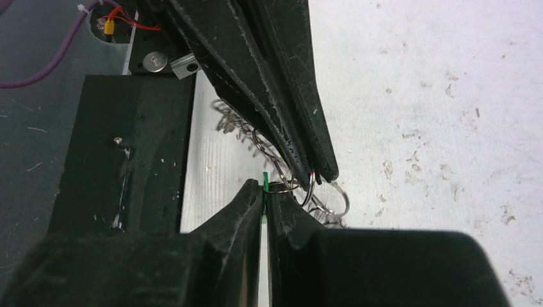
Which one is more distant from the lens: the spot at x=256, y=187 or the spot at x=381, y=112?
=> The spot at x=381, y=112
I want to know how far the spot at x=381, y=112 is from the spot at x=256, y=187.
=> Around 25.3 centimetres
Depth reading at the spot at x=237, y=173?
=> Around 30.9 centimetres
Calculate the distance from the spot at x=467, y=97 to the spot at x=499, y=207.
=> Around 13.5 centimetres
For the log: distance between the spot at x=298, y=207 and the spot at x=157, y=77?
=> Around 30.6 centimetres
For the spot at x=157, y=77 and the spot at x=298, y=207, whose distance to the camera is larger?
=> The spot at x=157, y=77
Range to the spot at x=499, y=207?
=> Around 29.9 centimetres
